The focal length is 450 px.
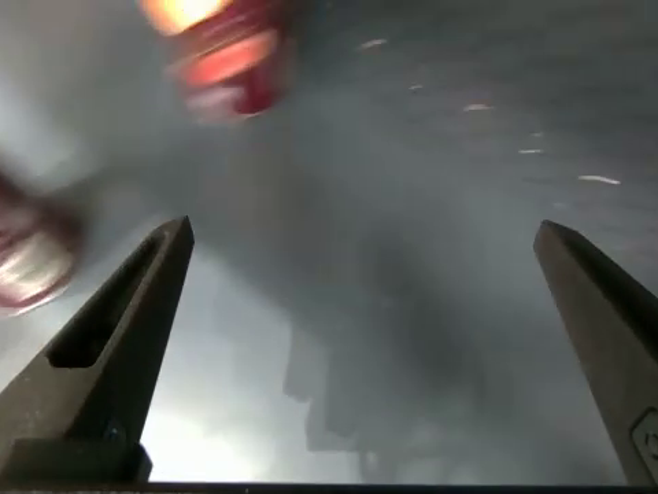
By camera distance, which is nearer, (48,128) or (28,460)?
(28,460)

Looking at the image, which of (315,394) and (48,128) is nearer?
(315,394)

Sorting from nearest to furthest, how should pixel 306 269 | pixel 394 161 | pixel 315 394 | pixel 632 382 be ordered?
pixel 632 382 → pixel 315 394 → pixel 306 269 → pixel 394 161

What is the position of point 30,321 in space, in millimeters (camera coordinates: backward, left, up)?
(-253, 168, -42)

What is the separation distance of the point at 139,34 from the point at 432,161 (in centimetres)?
25.2

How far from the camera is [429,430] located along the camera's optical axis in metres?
0.237

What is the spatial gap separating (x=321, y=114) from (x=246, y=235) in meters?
0.107

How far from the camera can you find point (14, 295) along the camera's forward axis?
210mm

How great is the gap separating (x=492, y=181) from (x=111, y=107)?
27.4cm

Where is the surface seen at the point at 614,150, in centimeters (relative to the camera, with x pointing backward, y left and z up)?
(-25.8, -16.7, 5.7)

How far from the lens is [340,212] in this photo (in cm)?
29.2

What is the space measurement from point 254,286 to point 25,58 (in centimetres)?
26.4

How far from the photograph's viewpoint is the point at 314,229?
0.285 m

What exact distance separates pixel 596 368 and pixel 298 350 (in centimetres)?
17.7

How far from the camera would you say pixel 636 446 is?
0.082 metres

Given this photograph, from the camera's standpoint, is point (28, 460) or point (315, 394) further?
point (315, 394)

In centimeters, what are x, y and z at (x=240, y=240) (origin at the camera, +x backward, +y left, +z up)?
(-27.9, 5.5, 0.4)

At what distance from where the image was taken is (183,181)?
0.297 metres

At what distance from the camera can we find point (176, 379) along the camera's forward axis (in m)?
0.243

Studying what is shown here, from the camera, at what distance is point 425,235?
286 millimetres

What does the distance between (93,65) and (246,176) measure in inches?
6.31

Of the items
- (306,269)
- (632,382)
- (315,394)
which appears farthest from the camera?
(306,269)

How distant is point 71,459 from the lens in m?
0.061
